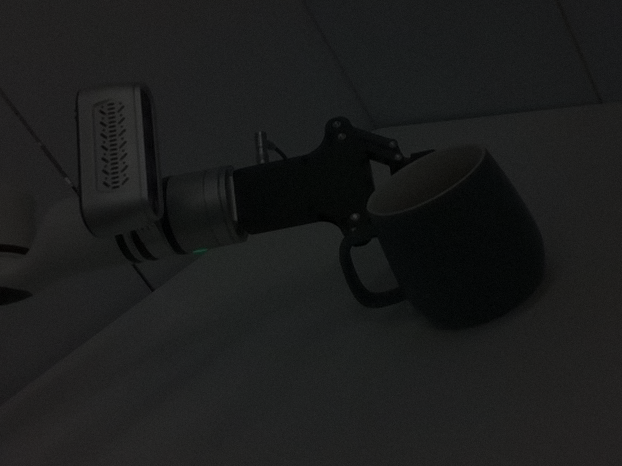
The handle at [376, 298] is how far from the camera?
Approx. 18.6 inches
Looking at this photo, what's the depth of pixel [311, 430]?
Approx. 16.4 inches
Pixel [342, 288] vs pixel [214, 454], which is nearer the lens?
Pixel [214, 454]
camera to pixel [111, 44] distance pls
Approx. 31.0 inches
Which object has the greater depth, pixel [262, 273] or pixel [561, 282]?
Pixel [262, 273]
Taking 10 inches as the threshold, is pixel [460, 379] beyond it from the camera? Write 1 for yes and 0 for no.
1
